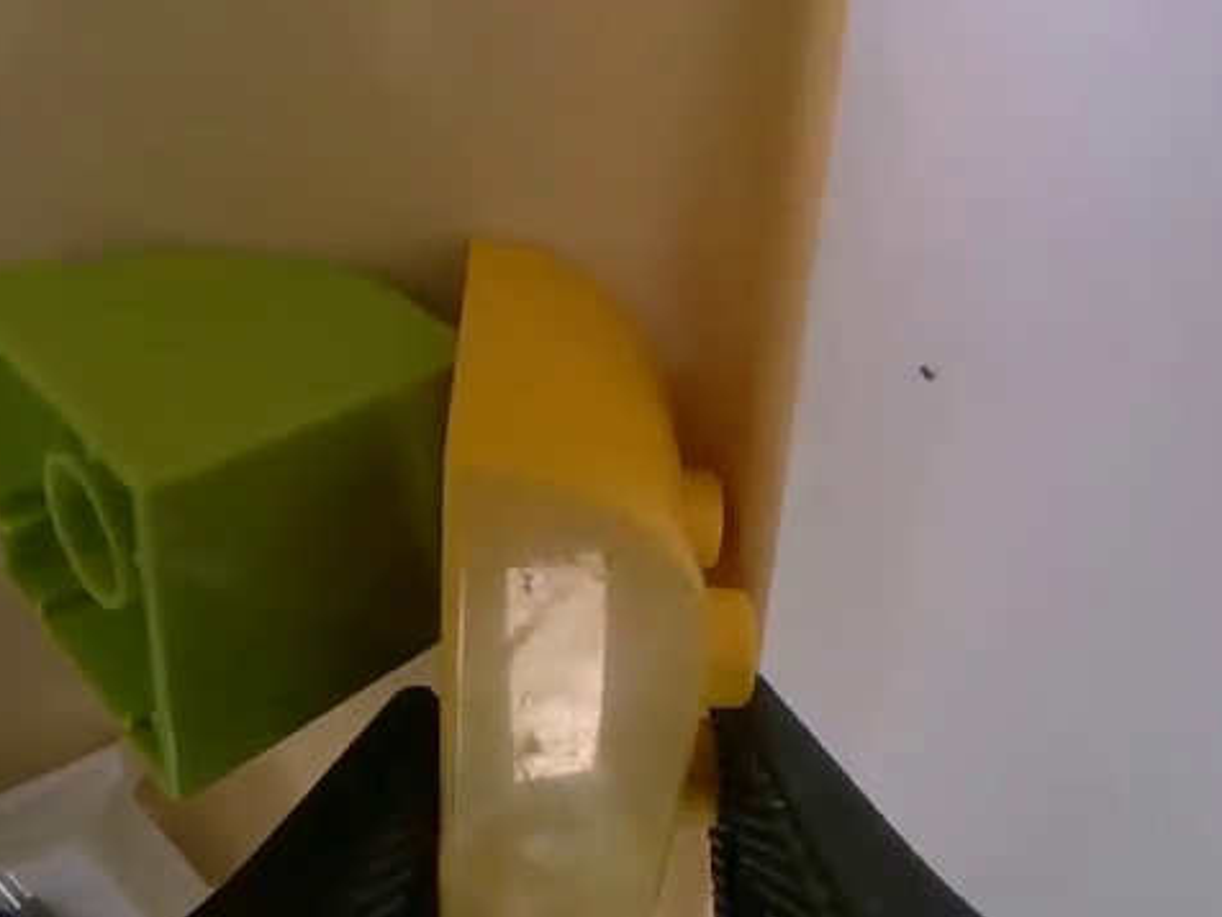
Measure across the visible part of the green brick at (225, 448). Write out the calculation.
Actual size ≈ 4.0 cm
Edges: (190, 253), (279, 741)
Apparent size = √((279 − 190)² + (741 − 253)²) = 496 px
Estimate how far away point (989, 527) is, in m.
0.111
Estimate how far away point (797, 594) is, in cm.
11.6
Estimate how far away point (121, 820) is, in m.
0.115
